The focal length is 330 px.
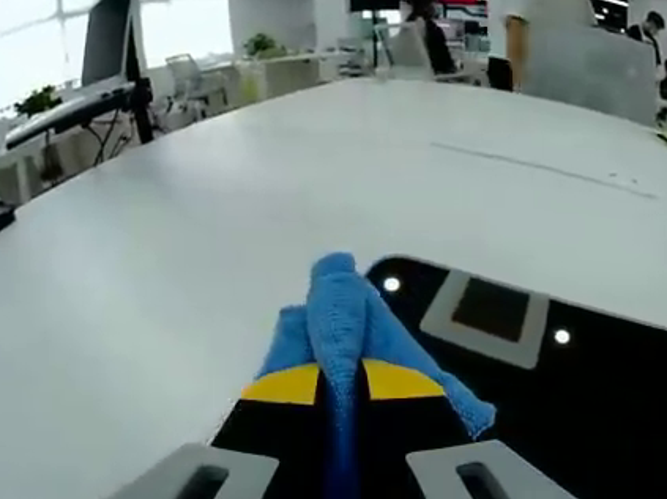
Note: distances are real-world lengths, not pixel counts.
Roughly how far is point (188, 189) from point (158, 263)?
5.03 inches

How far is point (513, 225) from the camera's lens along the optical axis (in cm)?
22.3

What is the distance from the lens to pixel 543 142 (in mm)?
390

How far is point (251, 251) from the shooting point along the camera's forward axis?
0.219m

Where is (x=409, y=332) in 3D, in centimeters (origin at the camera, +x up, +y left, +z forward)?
(-3.9, -3.5, 14.9)

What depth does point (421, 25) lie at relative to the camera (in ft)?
5.416

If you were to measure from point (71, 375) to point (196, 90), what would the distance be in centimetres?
425.1

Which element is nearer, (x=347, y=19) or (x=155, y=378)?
(x=155, y=378)

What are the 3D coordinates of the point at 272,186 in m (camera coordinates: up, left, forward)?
(0.058, 0.057, 0.303)

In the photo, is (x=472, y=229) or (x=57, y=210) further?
(x=57, y=210)

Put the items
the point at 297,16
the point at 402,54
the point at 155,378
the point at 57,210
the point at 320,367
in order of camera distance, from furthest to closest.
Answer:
the point at 297,16, the point at 402,54, the point at 57,210, the point at 155,378, the point at 320,367

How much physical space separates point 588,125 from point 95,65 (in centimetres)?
108.4

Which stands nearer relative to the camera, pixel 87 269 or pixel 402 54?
pixel 87 269

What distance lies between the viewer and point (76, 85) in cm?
296.5

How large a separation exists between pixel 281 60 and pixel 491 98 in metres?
3.266

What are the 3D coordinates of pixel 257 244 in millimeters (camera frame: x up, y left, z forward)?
(3, 52, 224)

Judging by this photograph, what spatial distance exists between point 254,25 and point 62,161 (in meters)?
4.063

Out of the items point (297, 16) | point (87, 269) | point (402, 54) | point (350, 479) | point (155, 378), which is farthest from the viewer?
point (297, 16)

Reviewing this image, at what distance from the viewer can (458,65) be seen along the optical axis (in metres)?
2.113

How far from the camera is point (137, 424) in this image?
113 mm

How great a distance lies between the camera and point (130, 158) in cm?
44.1

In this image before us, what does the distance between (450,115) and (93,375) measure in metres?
0.578

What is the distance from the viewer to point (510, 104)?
24.39 inches
